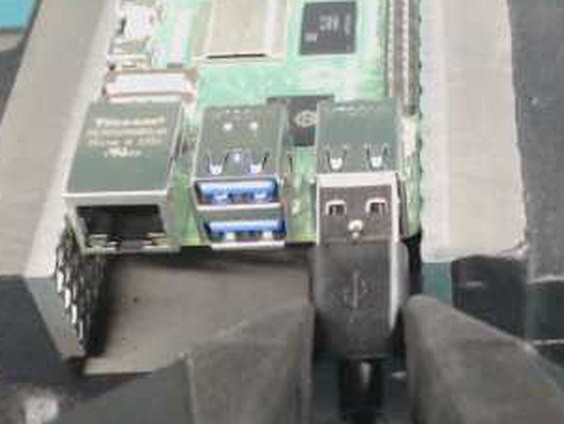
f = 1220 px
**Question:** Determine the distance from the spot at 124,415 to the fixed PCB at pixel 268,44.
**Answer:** 13.2 cm

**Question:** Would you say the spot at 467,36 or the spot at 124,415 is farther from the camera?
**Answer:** the spot at 467,36

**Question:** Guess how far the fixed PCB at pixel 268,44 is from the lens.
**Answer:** 22.4 cm

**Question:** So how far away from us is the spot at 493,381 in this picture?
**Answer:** 11.1 cm

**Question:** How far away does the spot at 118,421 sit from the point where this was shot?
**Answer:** 9.9 cm

